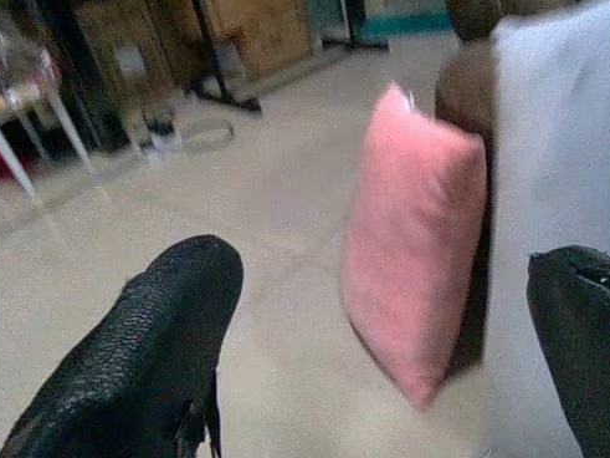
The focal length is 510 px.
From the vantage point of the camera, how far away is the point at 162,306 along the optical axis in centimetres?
7.1

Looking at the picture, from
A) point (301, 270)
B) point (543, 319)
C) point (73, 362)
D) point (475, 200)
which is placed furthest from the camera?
point (301, 270)

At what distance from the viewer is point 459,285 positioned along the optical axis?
2.055ft

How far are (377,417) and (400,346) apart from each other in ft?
0.342

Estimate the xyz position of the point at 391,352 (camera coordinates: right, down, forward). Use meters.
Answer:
(0.124, 0.175, 0.710)

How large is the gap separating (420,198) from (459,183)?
53mm

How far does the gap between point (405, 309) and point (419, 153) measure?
0.701 feet

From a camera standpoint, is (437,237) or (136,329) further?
(437,237)

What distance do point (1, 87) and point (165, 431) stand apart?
5.175 ft

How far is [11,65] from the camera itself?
1.389 m

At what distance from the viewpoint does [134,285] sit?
0.078 m

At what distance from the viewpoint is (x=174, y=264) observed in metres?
0.084

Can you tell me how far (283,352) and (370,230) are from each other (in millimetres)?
265

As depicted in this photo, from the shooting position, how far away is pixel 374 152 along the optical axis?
67.7cm

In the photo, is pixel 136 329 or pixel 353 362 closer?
pixel 136 329

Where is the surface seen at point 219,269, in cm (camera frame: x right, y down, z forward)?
(-1.5, 0.7, 8.9)

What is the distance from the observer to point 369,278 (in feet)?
2.383

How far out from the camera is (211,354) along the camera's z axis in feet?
0.288

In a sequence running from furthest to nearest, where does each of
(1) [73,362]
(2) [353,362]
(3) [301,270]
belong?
(3) [301,270], (2) [353,362], (1) [73,362]

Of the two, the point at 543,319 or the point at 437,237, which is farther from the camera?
the point at 437,237

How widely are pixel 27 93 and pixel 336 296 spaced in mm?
1054

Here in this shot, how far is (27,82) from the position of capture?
4.617 feet

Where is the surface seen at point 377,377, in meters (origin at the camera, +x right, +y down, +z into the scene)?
(0.108, 0.221, 0.749)
